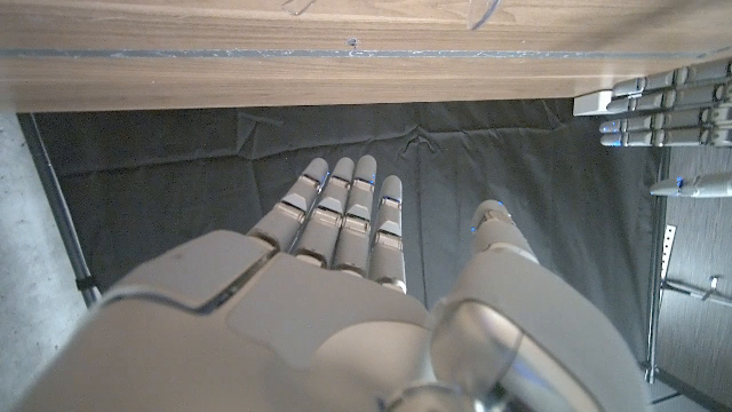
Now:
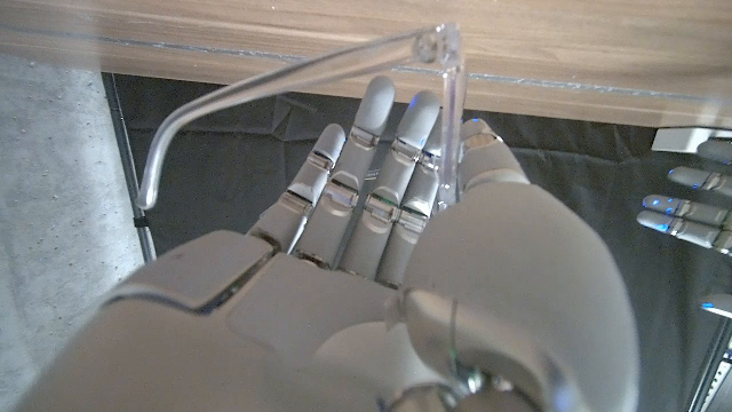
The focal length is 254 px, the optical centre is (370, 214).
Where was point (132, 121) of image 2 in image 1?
[63, 167]
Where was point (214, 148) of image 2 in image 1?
[172, 180]
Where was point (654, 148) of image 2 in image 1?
[575, 113]
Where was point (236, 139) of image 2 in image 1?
[197, 165]
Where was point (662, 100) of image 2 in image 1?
[582, 61]
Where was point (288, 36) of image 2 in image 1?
[276, 21]
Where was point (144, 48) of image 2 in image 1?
[96, 62]
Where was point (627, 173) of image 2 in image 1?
[560, 138]
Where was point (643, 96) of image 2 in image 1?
[570, 59]
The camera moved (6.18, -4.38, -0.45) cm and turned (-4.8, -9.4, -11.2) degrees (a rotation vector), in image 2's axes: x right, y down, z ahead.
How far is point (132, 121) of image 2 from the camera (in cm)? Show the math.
Same point in image 1: (63, 167)
Lens distortion: small
Corrected for the turn = (63, 167) rotated by (4.8, 9.4, 11.2) degrees = (157, 106)
Disparity in x = 157 − 132 = 25 px
Pixels from centre = 157 − 370 = -213 px
Depth = (focal length × move right − pixels from centre × move ahead) ÷ disparity = (254 × 6.18 − (-213) × (-0.45)) ÷ 25 = (1569.72 − 95.85) ÷ 25 = 1473.87 ÷ 25 = 59.0 cm
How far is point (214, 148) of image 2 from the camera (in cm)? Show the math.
Same point in image 1: (172, 180)
Lens distortion: small
Corrected for the turn = (172, 180) rotated by (4.8, 9.4, 11.2) degrees = (240, 132)
Disparity in x = 240 − 214 = 26 px
Pixels from centre = 240 − 370 = -130 px
Depth = (focal length × move right − pixels from centre × move ahead) ÷ disparity = (254 × 6.18 − (-130) × (-0.45)) ÷ 26 = (1569.72 − 58.5) ÷ 26 = 1511.22 ÷ 26 = 58.1 cm
